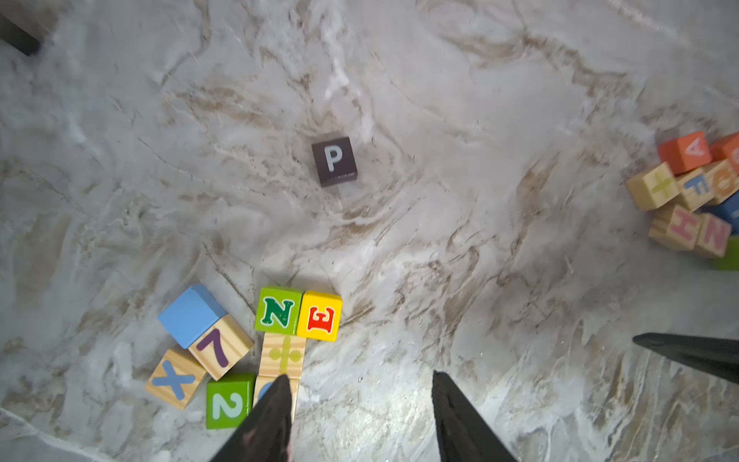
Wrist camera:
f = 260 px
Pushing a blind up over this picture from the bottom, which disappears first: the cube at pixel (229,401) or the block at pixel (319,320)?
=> The cube.
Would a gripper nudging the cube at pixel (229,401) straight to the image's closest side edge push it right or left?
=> Left.
